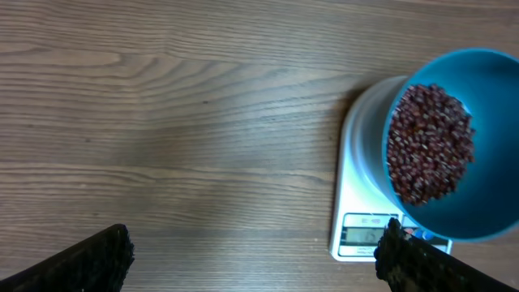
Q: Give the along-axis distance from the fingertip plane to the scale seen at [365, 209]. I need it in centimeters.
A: 17.3
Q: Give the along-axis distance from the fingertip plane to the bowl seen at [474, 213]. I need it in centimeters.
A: 13.4
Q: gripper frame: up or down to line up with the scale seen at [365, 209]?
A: down
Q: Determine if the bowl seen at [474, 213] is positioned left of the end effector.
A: No
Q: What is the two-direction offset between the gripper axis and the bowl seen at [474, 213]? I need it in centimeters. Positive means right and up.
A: (21.4, -10.2)
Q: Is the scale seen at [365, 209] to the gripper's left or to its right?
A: right
